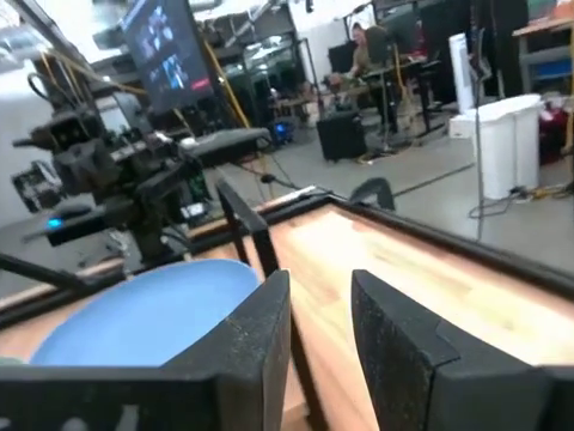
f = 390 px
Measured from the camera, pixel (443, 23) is 393.6 centimeters away.
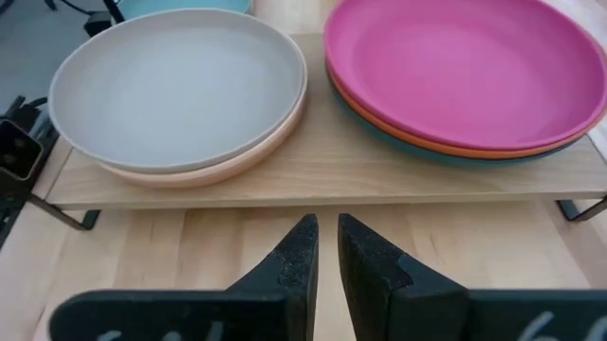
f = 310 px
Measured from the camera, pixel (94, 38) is 25.4 centimeters away.
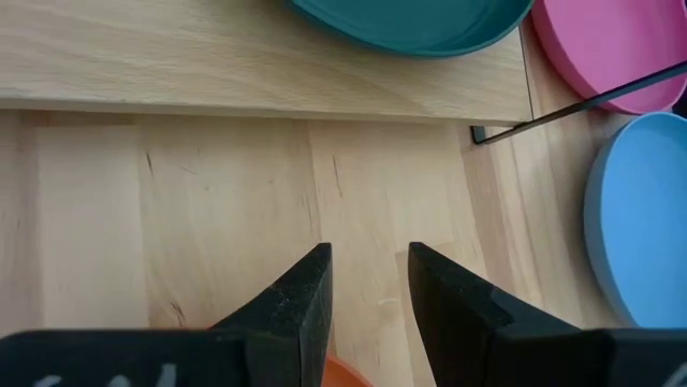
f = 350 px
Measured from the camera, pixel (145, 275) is 16.8 centimeters away.
